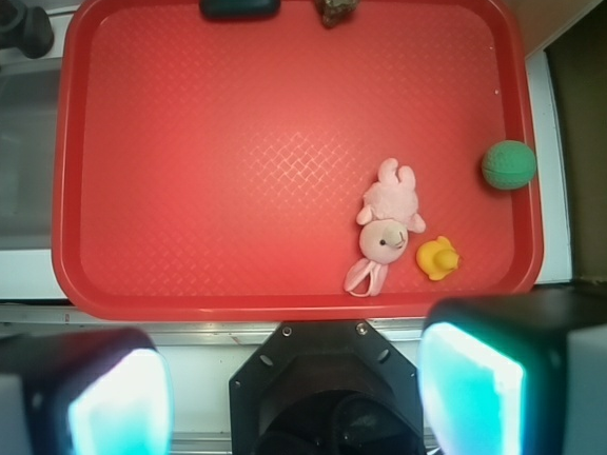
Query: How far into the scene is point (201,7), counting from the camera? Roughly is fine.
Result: 31cm
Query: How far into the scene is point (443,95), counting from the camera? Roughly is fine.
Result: 32cm
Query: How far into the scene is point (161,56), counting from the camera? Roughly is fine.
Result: 31cm
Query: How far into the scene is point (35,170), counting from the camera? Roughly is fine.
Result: 31cm
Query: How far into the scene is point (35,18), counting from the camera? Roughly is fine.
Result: 29cm
